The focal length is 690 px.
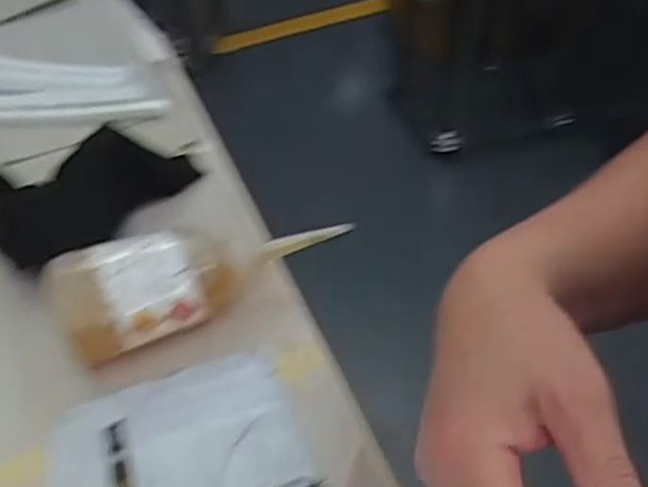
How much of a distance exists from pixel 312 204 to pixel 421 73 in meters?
0.473

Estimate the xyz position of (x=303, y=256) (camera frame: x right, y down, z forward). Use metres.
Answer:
(-0.059, 0.034, 1.778)

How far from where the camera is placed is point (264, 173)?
1.662m

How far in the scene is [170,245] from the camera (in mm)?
388

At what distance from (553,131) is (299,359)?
1422 millimetres

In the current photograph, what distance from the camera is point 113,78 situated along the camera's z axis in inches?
23.30

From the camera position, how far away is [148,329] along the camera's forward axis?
37.9 cm

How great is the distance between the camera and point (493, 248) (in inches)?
12.18

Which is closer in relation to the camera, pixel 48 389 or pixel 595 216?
pixel 595 216

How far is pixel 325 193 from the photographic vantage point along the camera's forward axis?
1.672 meters

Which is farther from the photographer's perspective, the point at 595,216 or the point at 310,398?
the point at 310,398

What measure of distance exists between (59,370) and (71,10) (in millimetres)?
415

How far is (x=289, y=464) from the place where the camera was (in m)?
0.351

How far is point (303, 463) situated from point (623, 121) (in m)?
1.565

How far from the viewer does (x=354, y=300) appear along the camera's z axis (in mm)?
1862

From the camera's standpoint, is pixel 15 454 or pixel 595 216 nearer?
pixel 595 216

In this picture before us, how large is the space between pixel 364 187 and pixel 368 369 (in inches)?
22.42

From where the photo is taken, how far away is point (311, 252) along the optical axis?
1.762 meters

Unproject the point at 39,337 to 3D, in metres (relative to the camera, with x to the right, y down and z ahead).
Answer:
(-0.175, 0.058, 0.411)

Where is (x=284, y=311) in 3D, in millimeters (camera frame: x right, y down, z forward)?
(-26, 42, 423)

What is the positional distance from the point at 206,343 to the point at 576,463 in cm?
22.9
